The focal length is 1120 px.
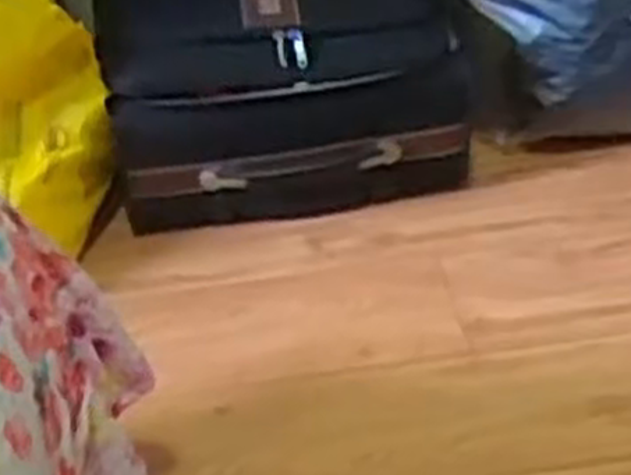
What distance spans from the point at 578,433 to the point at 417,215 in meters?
0.387

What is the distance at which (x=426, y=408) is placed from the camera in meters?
1.159

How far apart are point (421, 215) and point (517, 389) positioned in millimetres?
308

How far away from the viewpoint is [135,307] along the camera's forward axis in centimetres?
129.2

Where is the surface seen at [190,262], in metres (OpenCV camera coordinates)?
(-0.154, 0.031, 1.369)

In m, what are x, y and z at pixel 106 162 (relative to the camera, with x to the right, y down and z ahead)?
(-0.253, -0.091, 1.350)

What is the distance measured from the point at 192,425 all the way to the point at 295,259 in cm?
30.1

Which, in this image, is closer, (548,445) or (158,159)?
(548,445)

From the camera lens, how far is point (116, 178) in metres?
1.374

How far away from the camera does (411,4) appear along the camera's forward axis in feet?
4.665

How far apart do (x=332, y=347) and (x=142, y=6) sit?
47.4 centimetres

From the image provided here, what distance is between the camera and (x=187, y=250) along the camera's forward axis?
4.576 feet

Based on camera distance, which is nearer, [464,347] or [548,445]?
[548,445]

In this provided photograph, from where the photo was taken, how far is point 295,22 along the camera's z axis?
1.336 meters

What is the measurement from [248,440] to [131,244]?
1.328 feet

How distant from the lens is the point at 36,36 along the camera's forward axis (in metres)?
1.269

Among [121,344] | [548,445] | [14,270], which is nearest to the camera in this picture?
[14,270]

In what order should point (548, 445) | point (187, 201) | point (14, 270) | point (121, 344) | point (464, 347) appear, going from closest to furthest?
point (14, 270) < point (121, 344) < point (548, 445) < point (464, 347) < point (187, 201)

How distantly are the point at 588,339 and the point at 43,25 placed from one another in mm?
703

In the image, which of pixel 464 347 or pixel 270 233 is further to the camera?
pixel 270 233

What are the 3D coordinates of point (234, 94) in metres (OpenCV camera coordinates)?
(-0.095, -0.168, 1.313)

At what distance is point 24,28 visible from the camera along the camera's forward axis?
125.5cm

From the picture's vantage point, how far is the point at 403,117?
1.362 metres
